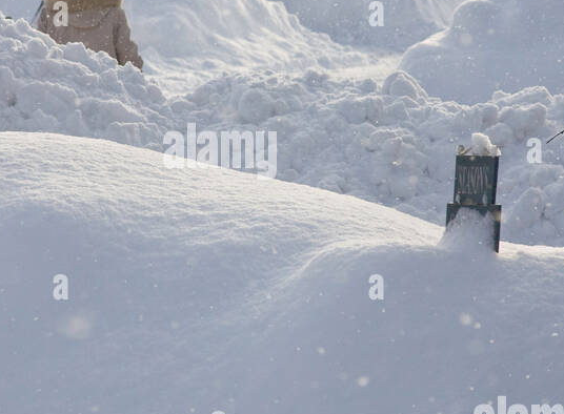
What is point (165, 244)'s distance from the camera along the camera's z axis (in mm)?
3945

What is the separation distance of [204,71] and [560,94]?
4.26 metres

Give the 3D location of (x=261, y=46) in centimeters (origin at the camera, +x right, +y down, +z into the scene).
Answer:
(-25, -195, 1448)

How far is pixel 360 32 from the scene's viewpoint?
16.8 meters

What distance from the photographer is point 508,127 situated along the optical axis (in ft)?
27.7

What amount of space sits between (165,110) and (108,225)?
5.36 meters

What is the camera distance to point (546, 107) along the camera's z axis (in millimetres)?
8599

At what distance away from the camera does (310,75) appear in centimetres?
988

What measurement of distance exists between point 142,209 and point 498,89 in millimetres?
6702

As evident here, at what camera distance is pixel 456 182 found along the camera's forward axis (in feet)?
12.1

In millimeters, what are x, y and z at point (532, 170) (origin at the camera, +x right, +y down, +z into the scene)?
(1650, -239, 7936)

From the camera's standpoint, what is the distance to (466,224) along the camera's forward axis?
381 centimetres

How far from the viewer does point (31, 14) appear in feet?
43.3

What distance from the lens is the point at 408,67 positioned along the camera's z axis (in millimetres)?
11093

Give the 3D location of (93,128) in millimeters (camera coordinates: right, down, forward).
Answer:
(-1376, -571, 8601)

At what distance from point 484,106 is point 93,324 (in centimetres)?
558
